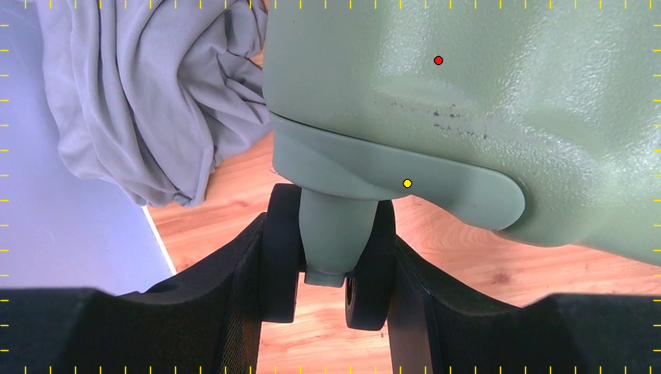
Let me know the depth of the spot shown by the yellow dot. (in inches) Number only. 3.1
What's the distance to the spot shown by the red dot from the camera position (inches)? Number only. 2.6
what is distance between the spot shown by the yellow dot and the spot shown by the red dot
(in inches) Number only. 1.1
